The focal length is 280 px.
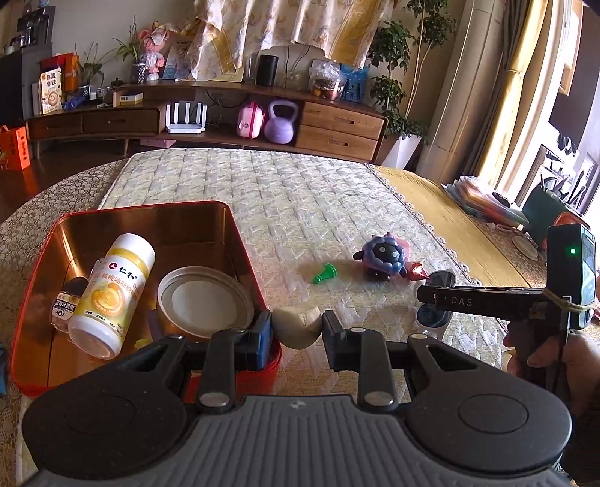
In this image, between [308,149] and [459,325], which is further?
[308,149]

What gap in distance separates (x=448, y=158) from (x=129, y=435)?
6.520ft

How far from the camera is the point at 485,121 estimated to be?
4.382 ft

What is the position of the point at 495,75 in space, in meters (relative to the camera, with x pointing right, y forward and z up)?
(1.285, 1.197, 1.127)

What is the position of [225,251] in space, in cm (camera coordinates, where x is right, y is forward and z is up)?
(-7.3, 28.4, -0.2)

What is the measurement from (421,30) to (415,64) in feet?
0.81

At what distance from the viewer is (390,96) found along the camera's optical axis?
1.55 meters

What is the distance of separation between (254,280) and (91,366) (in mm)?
154

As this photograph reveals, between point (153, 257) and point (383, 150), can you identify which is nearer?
point (153, 257)

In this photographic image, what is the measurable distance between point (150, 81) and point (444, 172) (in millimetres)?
2022

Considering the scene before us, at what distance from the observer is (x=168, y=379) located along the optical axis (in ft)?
0.21

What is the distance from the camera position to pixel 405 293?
0.31 metres

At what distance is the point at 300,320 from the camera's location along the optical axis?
0.421 ft

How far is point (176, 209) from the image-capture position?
255 millimetres

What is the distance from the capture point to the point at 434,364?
0.233 ft

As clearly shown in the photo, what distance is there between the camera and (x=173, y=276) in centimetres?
20.7

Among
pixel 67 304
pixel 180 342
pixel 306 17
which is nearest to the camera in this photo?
pixel 180 342

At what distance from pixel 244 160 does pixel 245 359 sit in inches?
18.57

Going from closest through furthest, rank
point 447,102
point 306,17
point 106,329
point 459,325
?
point 106,329
point 459,325
point 306,17
point 447,102

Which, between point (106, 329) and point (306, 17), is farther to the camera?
point (306, 17)

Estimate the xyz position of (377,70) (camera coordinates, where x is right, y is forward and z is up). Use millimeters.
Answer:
(534, 1524, 1184)

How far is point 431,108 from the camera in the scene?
1.60 m

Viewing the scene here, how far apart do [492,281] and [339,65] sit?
1671 mm
